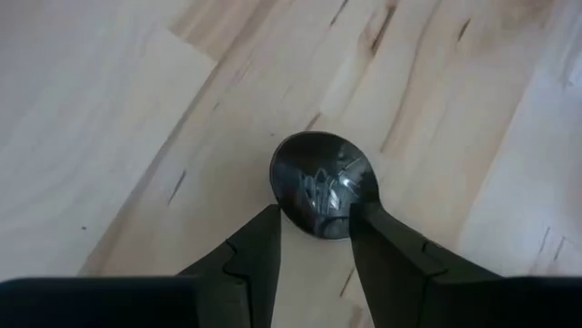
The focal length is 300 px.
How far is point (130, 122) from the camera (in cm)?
10.7
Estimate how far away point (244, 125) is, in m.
0.116
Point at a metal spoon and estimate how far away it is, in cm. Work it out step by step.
Location: (322, 173)
Edge pixels: (291, 219), (352, 143)
Apparent size = sqrt((352 - 291)**2 + (219 - 143)**2) = 97 px
Actual size ~ 3.9 cm
Depth = focal length * actual size / apparent size = 300 * 3.9 / 97 = 12.1 cm
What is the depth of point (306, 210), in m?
0.112
